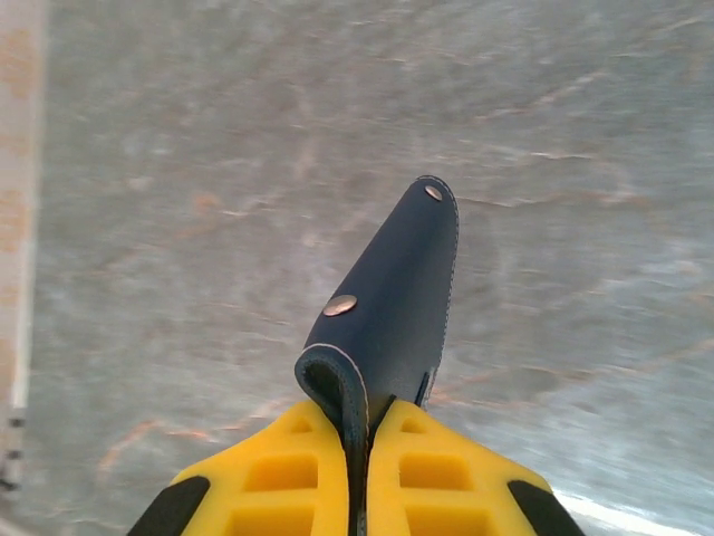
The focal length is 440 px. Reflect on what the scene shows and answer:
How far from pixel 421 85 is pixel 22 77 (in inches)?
12.99

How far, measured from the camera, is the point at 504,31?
0.669 feet

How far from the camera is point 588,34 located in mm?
190

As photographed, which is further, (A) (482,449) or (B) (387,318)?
(B) (387,318)

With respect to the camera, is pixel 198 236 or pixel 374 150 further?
pixel 198 236

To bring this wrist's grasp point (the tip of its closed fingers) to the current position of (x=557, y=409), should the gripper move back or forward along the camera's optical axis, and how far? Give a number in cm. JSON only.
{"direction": "forward", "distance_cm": 10.5}

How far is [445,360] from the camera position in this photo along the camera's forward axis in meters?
0.218

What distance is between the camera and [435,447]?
0.073 meters

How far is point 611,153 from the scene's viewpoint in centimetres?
18.8

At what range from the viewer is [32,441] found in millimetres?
352

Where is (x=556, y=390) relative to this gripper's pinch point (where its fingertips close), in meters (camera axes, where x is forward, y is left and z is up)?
(0.105, -0.092, -0.020)

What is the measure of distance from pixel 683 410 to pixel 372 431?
6.63 inches

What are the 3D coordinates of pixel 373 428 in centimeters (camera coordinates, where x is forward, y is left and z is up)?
(8.1, -0.4, -2.9)

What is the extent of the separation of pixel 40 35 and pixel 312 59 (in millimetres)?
248

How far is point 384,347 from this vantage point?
0.090m

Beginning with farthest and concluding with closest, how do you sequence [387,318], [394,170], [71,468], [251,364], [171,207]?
[71,468] → [171,207] → [251,364] → [394,170] → [387,318]

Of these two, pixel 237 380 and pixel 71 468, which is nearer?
pixel 237 380

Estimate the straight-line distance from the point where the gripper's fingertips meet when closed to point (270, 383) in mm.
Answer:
176

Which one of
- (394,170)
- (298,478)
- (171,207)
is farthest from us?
(171,207)

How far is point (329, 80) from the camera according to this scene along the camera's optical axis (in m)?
0.240

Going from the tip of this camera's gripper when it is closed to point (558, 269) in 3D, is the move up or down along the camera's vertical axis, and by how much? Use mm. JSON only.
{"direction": "up", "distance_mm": 34}

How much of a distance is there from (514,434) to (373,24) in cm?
21.9

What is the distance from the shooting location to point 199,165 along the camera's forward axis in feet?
0.911

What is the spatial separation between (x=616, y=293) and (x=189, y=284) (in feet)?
0.783

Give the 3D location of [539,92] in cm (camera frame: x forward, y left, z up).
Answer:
(19.9, -8.6, 8.1)

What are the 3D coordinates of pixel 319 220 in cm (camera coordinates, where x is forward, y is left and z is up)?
(24.4, 1.8, 2.7)

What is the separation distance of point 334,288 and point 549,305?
0.356 ft
